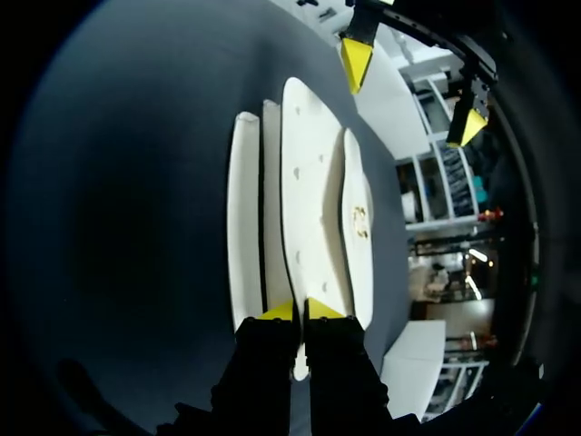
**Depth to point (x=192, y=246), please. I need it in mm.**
~108 millimetres

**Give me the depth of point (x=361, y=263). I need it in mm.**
~152 millimetres

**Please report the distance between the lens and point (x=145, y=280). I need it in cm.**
~8.1 centimetres

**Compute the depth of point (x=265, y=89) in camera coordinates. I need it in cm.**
~17.3 centimetres

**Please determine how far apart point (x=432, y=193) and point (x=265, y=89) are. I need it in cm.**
~277.8 centimetres

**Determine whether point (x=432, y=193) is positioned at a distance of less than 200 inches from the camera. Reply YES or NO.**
YES

